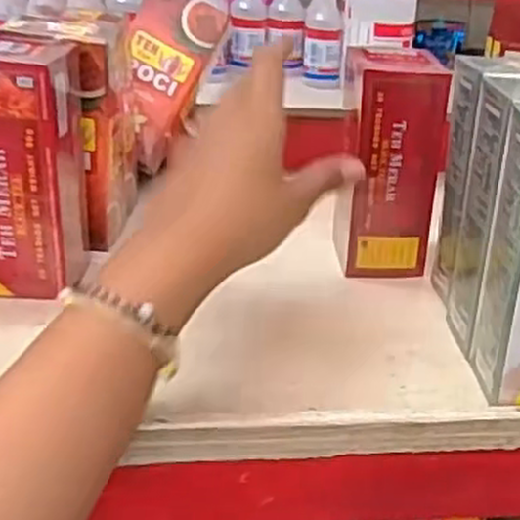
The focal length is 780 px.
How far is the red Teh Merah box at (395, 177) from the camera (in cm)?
50.6
